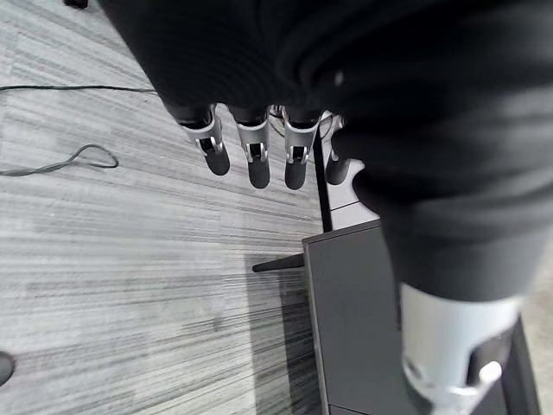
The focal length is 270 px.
From where the picture was taken, the surface at (227, 70) is about seven centimetres away.
From where the picture was taken, the surface at (356, 296) is about fifty-seven centimetres away.
From where the picture was taken, the surface at (177, 207) is about sixty-seven centimetres away.
From where the picture was taken, the surface at (352, 262) is about fifty-nine centimetres away.
From where the picture was taken, the surface at (206, 213) is about seventy-three centimetres away.
